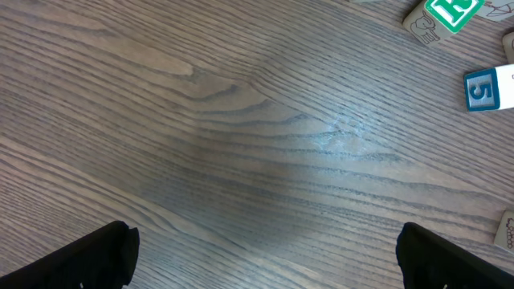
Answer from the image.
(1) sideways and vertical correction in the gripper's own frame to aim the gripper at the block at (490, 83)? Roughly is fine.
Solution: 17 cm to the right / 3 cm up
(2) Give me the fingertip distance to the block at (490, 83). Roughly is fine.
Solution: Around 20 cm
